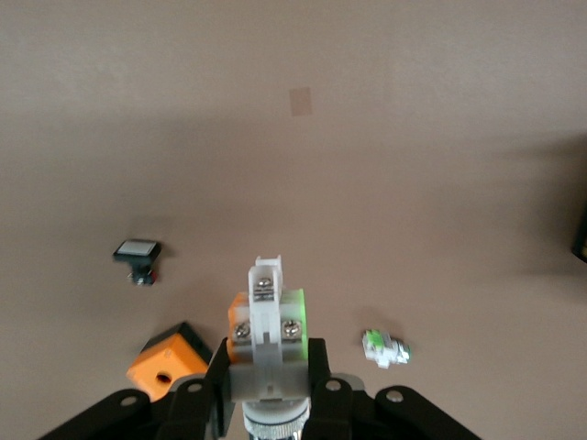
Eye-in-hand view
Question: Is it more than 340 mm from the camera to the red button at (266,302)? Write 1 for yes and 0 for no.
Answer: 0

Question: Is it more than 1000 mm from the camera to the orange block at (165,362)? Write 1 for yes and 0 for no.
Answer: 0

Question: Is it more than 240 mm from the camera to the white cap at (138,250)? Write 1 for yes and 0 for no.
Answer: 1

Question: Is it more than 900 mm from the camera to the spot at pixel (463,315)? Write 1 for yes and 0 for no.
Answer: 0

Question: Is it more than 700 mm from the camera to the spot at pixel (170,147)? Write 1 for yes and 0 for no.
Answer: 0

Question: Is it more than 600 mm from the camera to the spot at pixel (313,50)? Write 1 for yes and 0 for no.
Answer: 0

